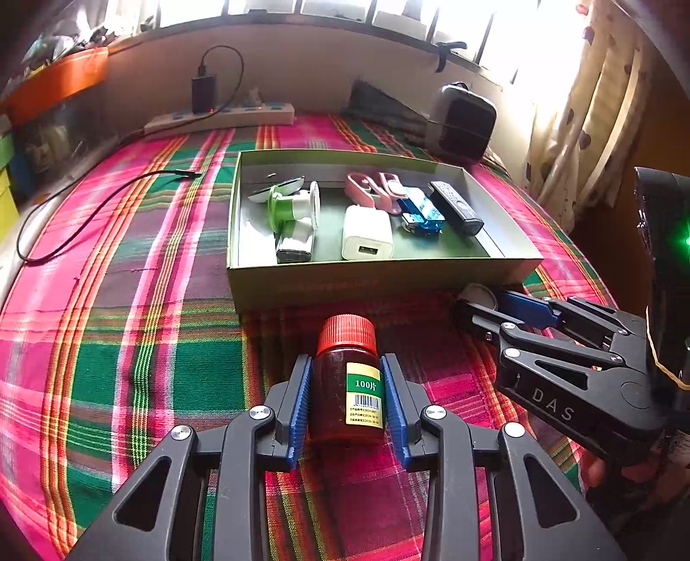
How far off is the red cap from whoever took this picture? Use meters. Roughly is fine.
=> 0.11 meters.
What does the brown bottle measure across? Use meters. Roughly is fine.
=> 0.03 meters.
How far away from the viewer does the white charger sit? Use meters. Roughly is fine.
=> 0.17 meters.
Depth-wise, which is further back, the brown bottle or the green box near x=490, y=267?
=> The green box.
